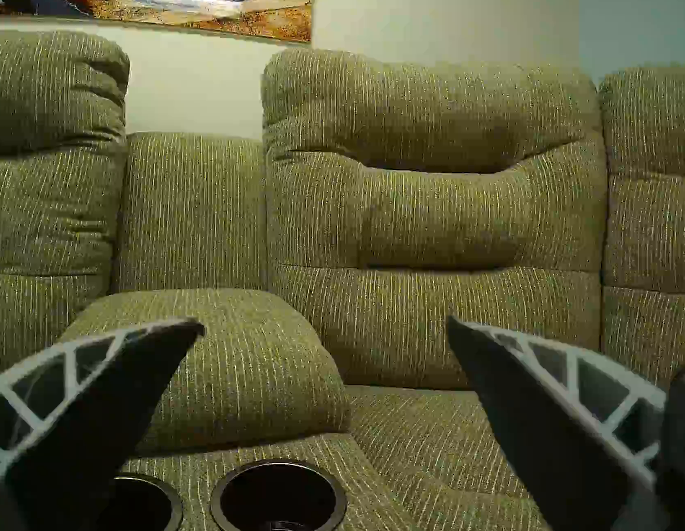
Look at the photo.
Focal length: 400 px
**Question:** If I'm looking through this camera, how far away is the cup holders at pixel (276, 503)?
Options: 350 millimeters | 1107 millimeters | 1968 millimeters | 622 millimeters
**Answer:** 350 millimeters

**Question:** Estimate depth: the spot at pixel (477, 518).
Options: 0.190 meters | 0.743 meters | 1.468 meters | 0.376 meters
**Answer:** 0.376 meters

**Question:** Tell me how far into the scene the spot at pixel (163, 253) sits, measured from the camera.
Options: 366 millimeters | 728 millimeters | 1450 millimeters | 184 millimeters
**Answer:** 728 millimeters

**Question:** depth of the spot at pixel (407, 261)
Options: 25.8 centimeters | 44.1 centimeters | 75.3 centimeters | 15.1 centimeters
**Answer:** 75.3 centimeters

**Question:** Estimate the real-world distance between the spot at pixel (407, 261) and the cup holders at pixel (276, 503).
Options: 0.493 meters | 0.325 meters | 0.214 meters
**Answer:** 0.493 meters

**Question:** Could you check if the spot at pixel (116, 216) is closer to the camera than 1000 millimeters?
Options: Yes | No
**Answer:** Yes

